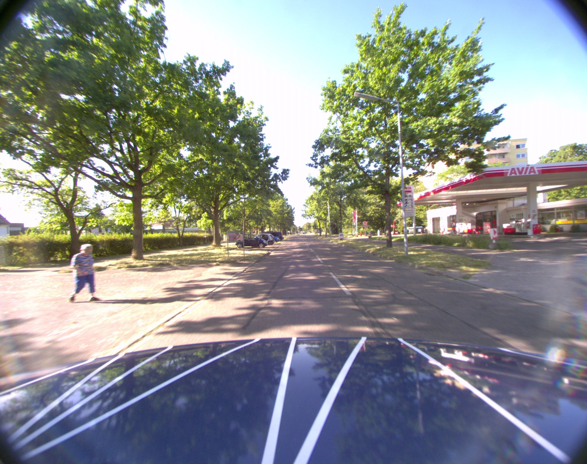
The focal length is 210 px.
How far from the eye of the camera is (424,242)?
19.0 metres

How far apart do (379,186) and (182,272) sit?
1333 centimetres

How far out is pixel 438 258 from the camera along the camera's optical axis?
10.3 m

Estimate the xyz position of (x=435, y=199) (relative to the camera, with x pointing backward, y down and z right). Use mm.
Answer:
(-26597, -4426, 18173)

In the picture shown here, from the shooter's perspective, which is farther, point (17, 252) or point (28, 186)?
point (28, 186)

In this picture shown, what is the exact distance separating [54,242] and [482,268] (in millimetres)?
24453

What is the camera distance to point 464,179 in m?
16.8

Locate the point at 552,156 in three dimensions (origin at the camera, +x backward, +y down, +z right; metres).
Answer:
(-38.79, -14.64, 48.50)

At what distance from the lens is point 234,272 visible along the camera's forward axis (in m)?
9.60

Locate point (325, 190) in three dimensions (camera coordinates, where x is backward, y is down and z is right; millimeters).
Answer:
(-27459, -5785, 4179)

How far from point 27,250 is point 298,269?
56.4 ft

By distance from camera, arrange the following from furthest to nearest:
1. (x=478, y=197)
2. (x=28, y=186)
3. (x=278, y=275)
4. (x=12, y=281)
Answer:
(x=478, y=197) → (x=28, y=186) → (x=12, y=281) → (x=278, y=275)

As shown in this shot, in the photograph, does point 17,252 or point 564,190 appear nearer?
point 17,252

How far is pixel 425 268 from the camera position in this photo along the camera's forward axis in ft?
27.3

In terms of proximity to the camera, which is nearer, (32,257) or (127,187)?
(127,187)

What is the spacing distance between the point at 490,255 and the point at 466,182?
28.3 feet

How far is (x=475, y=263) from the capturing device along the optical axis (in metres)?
8.71

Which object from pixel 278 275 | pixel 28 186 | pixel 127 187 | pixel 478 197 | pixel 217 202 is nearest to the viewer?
pixel 278 275

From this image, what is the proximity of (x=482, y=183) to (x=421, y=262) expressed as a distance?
45.8 ft

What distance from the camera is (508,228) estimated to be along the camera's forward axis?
19502 mm

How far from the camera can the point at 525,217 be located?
18.1 meters

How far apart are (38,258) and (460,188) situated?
3349cm

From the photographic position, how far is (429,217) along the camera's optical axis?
129 ft
